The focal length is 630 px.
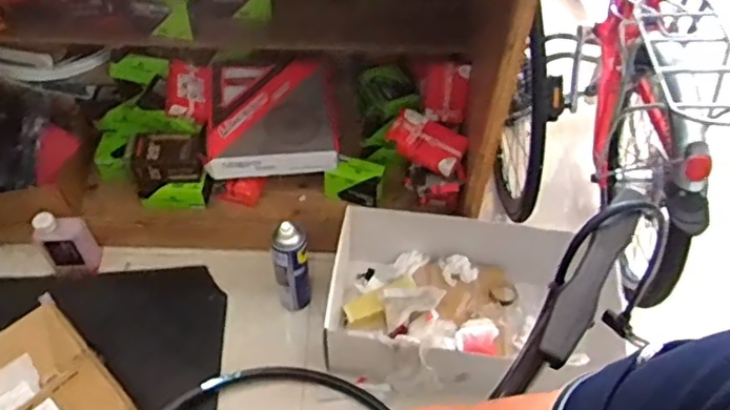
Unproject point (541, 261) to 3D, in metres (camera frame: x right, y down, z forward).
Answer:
(0.362, 0.116, 1.285)

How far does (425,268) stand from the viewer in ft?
4.27

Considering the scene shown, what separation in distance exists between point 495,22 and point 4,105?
0.99 metres

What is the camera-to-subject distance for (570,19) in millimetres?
2114

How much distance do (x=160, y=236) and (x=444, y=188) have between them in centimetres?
59.9

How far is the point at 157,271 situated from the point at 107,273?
0.340 ft

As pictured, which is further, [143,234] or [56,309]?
[143,234]

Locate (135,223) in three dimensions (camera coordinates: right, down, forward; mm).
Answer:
(-468, 37, 1273)

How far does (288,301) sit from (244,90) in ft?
1.43

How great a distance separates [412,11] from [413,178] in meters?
0.31

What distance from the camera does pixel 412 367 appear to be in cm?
105.1

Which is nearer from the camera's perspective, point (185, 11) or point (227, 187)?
point (185, 11)

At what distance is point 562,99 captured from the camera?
1.44m

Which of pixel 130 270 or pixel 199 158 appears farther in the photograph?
pixel 130 270

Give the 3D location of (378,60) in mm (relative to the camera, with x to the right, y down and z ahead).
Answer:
(28, -309, 1339)

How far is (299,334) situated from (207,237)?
0.950ft

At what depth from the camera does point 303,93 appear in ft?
4.27

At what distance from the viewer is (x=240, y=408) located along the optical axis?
113.1cm

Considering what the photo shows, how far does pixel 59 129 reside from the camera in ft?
3.83

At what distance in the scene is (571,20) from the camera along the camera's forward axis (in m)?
2.12

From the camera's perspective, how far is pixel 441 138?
117.1cm
